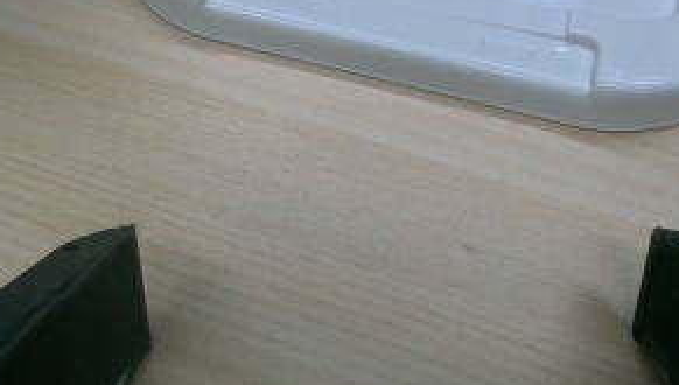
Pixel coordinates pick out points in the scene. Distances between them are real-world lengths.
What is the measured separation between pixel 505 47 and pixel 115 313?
0.10 meters

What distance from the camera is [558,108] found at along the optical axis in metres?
0.12

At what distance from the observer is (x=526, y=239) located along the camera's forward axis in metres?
0.10

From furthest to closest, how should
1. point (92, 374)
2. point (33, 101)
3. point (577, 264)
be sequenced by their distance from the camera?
point (33, 101)
point (577, 264)
point (92, 374)

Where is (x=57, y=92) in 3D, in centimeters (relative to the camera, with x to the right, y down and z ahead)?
(-6.9, -2.5, 12.5)

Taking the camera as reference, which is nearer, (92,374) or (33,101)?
(92,374)

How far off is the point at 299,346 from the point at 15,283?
4.9 cm

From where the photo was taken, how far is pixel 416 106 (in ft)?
0.40

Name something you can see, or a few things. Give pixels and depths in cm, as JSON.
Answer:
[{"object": "white lid", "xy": [458, 10], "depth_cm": 12.7}]

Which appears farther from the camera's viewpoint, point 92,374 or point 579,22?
point 579,22

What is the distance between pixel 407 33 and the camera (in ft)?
0.39

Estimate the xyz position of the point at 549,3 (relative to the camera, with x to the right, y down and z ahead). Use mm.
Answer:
(53, -48, 129)

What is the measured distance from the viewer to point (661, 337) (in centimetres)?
7.8

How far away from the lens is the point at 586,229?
10.5 centimetres

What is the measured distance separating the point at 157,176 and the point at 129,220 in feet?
0.04

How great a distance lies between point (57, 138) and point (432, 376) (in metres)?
0.10

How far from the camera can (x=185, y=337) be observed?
0.10 metres

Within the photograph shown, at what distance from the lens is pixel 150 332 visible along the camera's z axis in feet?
0.31
